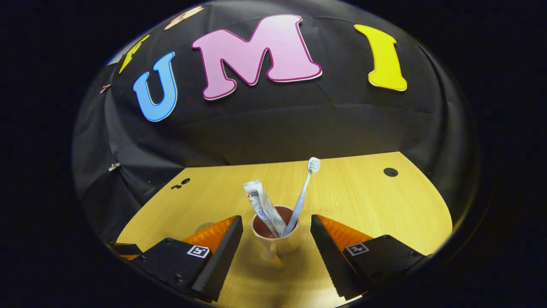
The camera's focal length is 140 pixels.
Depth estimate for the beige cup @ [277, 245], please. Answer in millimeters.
166 mm

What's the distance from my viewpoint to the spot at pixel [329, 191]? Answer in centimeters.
32.8 cm

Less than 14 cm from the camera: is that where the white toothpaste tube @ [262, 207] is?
No

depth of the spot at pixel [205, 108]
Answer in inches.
15.2 in

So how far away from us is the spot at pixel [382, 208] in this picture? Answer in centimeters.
21.7 cm

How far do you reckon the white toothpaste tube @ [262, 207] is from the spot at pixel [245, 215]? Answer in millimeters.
169 mm

